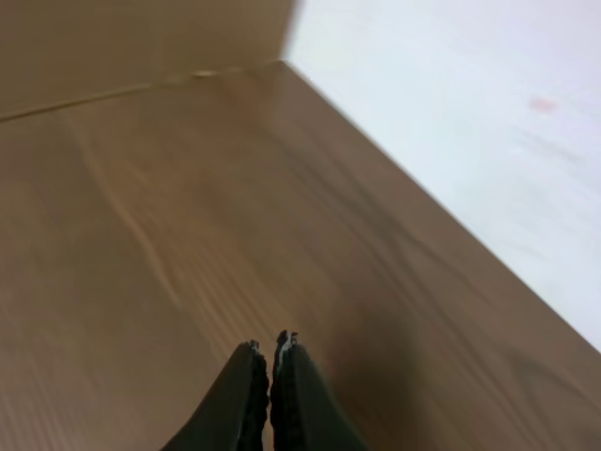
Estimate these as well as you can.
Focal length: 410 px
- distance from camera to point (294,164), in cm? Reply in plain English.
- The z-distance from the camera to point (294,164) is 50.8 cm.
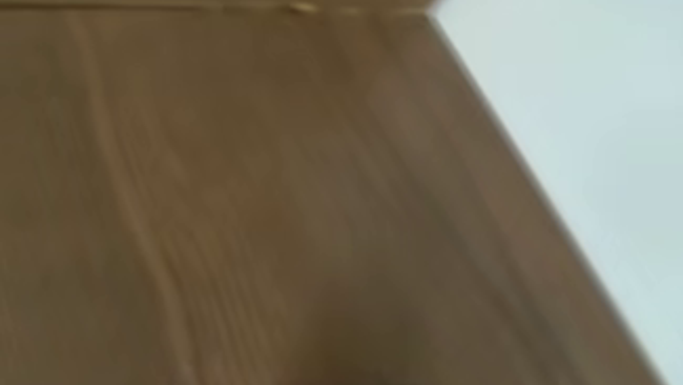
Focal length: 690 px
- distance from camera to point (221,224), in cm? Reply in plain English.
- The z-distance from the camera to point (221,224) is 41.8 cm.
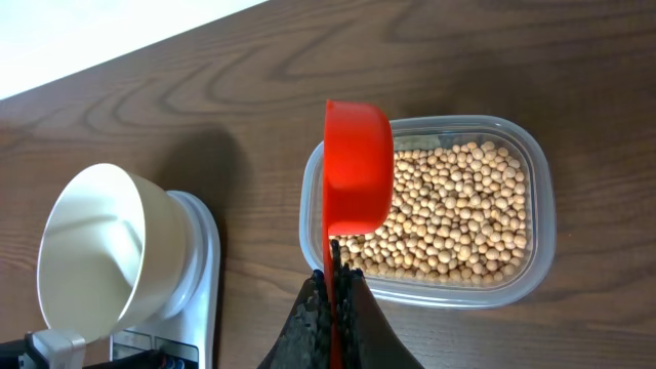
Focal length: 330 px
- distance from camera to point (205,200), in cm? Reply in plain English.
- The z-distance from the camera to point (205,200) is 39.6 cm.
